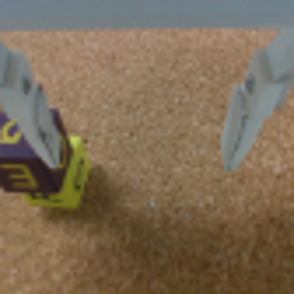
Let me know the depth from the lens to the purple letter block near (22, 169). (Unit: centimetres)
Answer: 19.4 cm
